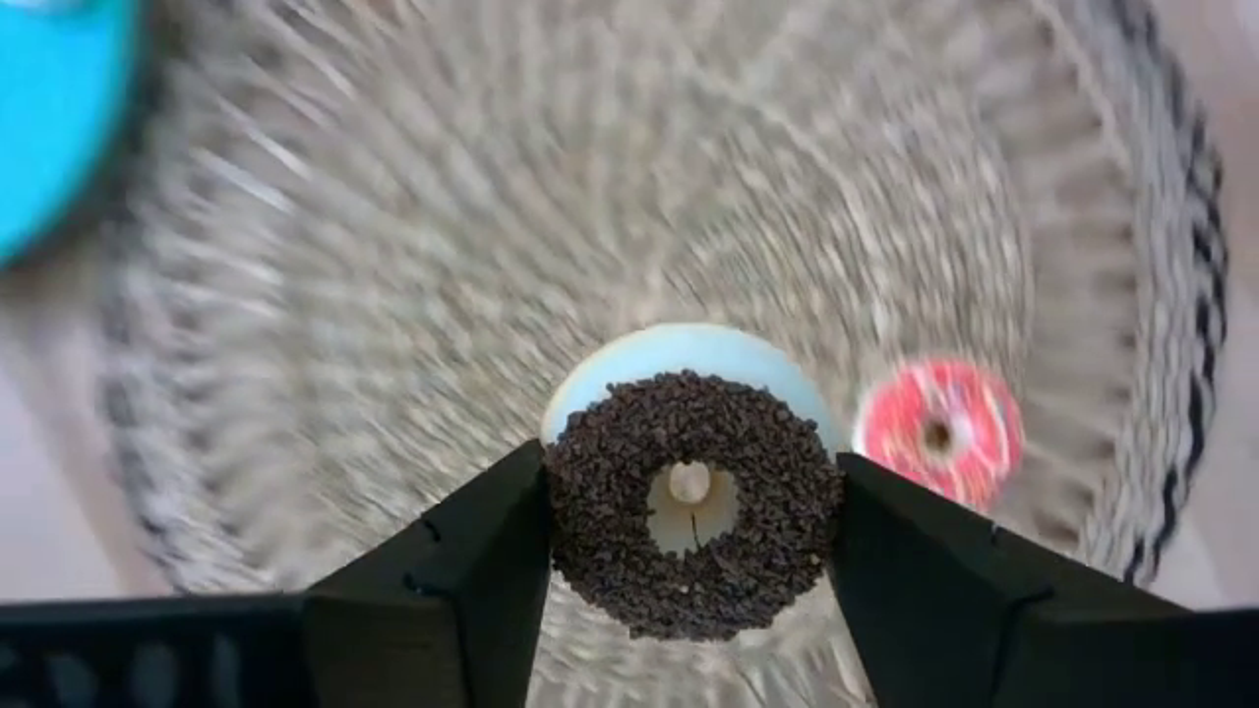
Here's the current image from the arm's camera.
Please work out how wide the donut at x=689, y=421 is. roughly 4.2 cm
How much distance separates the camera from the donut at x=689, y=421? Somewhere near 8.7 cm.
